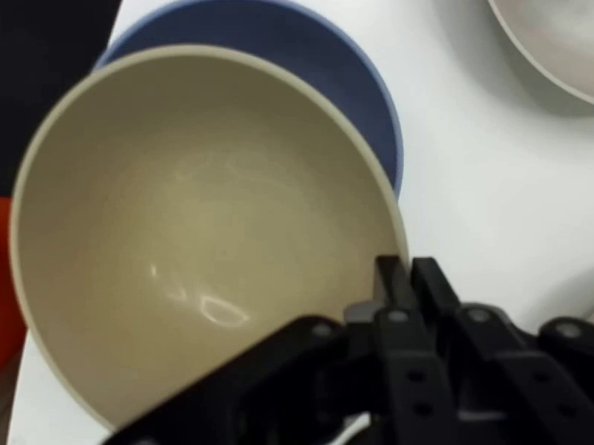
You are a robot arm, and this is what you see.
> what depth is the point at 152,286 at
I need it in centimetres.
25
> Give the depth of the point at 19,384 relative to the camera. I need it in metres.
0.35
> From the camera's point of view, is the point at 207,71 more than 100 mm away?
yes
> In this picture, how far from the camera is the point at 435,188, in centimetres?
33
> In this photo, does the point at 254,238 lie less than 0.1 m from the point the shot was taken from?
no
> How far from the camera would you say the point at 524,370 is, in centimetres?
10
